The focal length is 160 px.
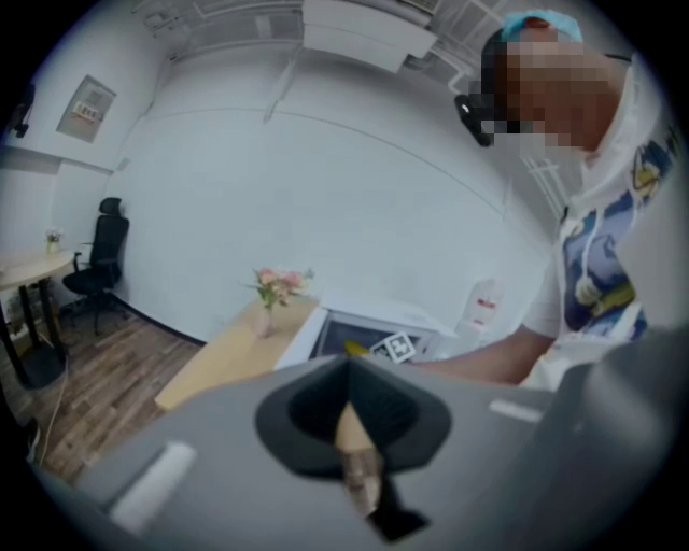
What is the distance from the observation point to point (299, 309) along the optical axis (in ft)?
3.05

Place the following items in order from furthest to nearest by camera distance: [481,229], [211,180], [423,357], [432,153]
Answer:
1. [481,229]
2. [432,153]
3. [211,180]
4. [423,357]

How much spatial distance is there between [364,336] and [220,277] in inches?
42.68

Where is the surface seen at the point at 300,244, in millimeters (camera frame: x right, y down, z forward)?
(-307, -209, 1089)

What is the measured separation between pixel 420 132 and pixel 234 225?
5.719 ft

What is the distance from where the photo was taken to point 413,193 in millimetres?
1176

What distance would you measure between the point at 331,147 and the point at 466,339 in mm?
2088

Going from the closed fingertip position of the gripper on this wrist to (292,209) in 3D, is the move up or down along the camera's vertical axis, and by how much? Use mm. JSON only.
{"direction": "up", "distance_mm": 507}

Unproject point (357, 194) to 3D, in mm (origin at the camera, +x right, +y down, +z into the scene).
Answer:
(91, -587, 1103)

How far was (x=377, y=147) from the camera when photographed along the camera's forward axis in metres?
1.08

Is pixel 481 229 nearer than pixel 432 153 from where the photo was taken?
No

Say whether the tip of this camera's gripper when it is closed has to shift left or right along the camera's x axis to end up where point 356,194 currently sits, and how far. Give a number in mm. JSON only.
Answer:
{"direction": "right", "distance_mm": 75}

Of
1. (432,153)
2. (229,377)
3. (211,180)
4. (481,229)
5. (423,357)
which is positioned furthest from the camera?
(481,229)

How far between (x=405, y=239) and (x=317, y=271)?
2.373 feet

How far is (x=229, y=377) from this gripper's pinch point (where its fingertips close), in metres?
0.44

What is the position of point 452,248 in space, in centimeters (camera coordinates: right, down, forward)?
(98.1, -24.7, 131.8)

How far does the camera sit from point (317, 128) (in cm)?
97.9

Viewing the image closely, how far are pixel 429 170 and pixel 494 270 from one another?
1.36m

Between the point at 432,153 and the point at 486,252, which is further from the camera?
the point at 486,252

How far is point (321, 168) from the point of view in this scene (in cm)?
103.4

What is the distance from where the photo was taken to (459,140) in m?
1.19

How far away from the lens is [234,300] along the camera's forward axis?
1066mm

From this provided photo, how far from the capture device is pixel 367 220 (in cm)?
114.3

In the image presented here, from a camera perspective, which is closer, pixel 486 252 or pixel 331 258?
pixel 331 258

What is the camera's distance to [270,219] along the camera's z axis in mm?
1027

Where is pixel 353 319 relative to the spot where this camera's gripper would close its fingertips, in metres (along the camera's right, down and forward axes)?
(0.013, 0.059, 0.295)

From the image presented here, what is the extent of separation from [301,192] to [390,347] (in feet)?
3.56
